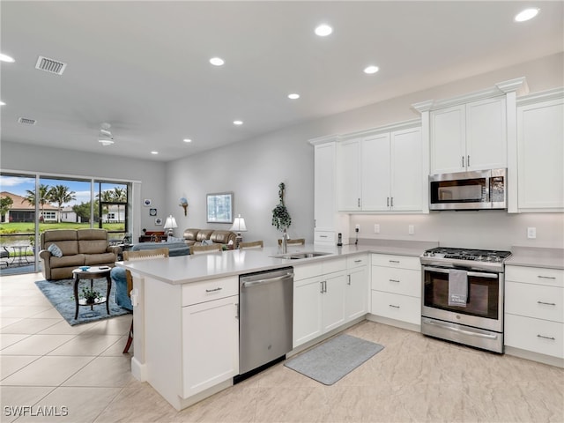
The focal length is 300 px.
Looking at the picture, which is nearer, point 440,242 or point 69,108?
point 440,242

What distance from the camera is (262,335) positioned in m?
2.58

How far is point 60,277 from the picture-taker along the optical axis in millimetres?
6121

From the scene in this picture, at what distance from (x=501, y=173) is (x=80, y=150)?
877cm

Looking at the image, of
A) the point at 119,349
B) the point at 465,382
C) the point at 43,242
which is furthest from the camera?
the point at 43,242

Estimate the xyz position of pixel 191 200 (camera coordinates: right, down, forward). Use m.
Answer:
(-2.50, -0.30, 8.39)

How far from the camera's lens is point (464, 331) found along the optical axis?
10.2 ft

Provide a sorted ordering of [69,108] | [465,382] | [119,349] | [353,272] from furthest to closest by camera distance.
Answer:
1. [69,108]
2. [353,272]
3. [119,349]
4. [465,382]

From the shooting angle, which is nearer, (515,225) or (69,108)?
(515,225)

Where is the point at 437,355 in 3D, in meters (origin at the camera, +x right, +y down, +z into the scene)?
(1.52, 1.41, 2.97)

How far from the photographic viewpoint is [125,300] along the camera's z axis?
4.03m

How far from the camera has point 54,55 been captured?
3150mm

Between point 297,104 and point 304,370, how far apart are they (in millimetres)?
3546

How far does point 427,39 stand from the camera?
113 inches

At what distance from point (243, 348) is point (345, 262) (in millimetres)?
1569

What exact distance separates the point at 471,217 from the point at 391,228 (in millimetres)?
999

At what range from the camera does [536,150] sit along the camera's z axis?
2947 millimetres

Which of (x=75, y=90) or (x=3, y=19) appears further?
(x=75, y=90)

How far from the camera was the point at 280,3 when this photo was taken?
7.79 ft

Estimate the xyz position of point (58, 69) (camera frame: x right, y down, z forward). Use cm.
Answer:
(-252, -160, 342)

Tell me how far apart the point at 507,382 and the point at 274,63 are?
3681 millimetres

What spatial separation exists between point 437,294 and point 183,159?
744 centimetres

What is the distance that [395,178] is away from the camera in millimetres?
3943
